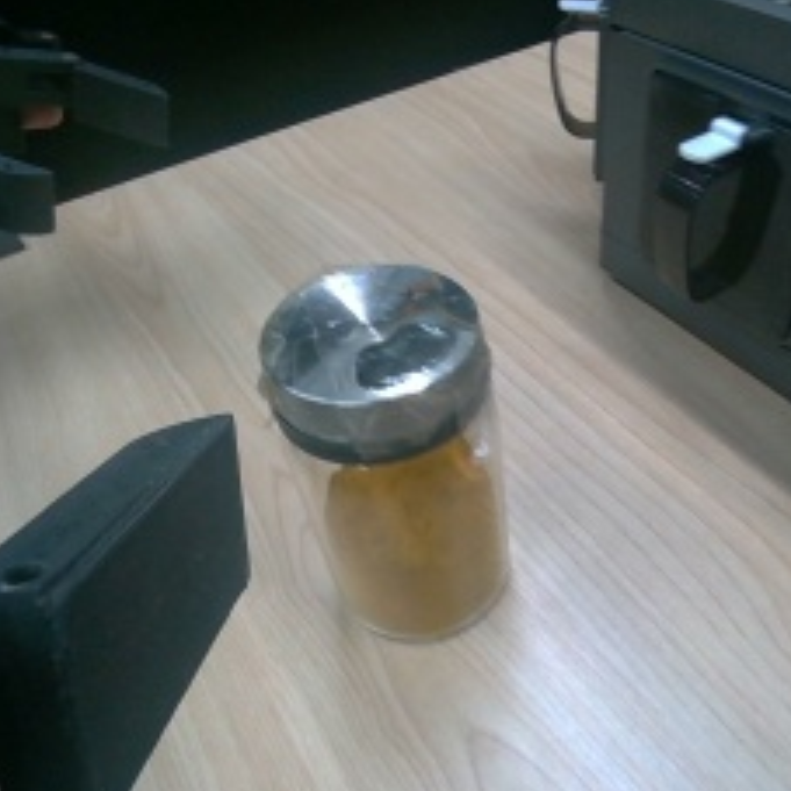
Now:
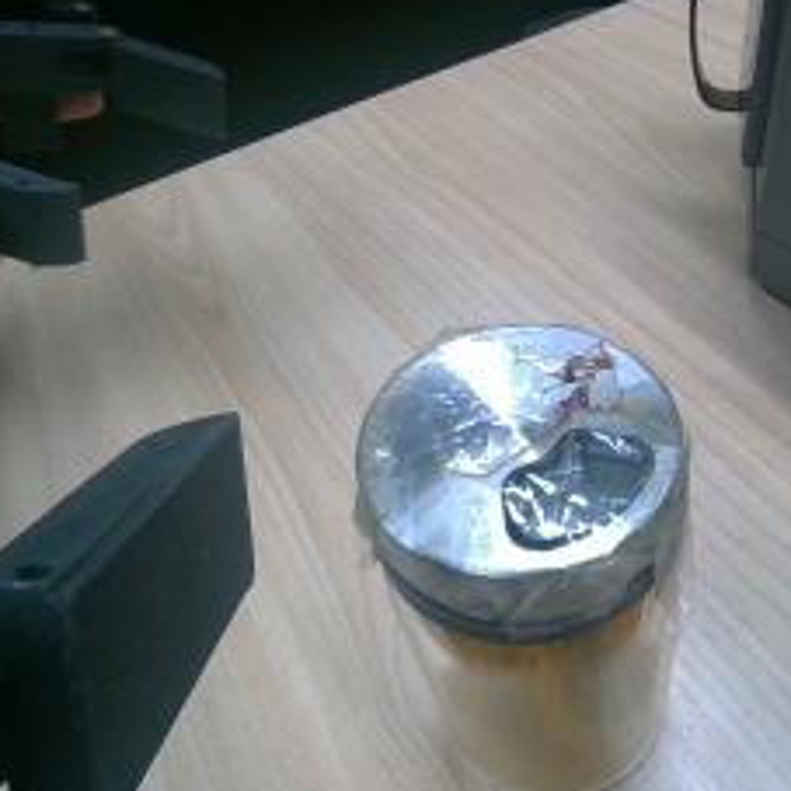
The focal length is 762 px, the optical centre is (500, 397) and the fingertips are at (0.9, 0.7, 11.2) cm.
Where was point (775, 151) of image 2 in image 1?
[608, 166]
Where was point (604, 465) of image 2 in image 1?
[424, 342]
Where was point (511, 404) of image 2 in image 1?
[367, 310]
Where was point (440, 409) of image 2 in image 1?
[319, 314]
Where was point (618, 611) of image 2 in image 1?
[436, 442]
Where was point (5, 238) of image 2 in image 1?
out of view
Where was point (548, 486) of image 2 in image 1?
[386, 354]
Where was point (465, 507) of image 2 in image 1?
[331, 368]
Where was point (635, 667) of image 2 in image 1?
[465, 504]
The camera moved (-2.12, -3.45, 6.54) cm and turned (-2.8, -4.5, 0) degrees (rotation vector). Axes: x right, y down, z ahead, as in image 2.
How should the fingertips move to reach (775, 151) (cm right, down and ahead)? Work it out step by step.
In image 1: (608, 166)
Lens distortion: small
With the camera's turn undone = (608, 166) rotated by (2.8, 4.5, 0) degrees = (672, 121)
Shift in x = 672 - 775 = -103 px
Pixels from centre = 672 - 500 = 172 px
Depth = (focal length × move right - pixels from centre × move ahead) / shift = (762 × (-2.12) - 172 × 6.54) / (-103) = (-1615.44 - 1124.88) / (-103) = -2740.32 / (-103) = 26.6 cm
Right of the camera ≈ 9.7 cm
Down from the camera ≈ -8.7 cm
Offset = (right, down, depth) - fingertips = (9.7, -8.7, 26.6) - (0.9, 0.7, 11.2) = (8.8, -9.4, 15.4) cm
Is that point where the fingertips would close? no
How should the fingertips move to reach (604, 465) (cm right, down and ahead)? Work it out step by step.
In image 1: (424, 342)
Lens distortion: small
With the camera's turn undone = (424, 342) rotated by (2.8, 4.5, 0) degrees = (484, 305)
Shift in y = 305 - 465 = -160 px
Pixels from centre = 305 - 397 = -92 px
Depth = (focal length × move down - pixels from centre × move ahead) / shift = (762 × (-3.45) - (-92) × 6.54) / (-160) = (-2628.9 - (-601.68)) / (-160) = -2027.22 / (-160) = 12.7 cm
Right of the camera = (x - centre x) × depth / focal length = (604 - 500) × 12.7 / 762 = 1.7 cm
Down from the camera = (y - centre y) × depth / focal length = (465 - 397) × 12.7 / 762 = 1.1 cm
Offset = (right, down, depth) - fingertips = (1.7, 1.1, 12.7) - (0.9, 0.7, 11.2) = (0.8, 0.4, 1.5) cm
Is that point where the fingertips would close? maybe
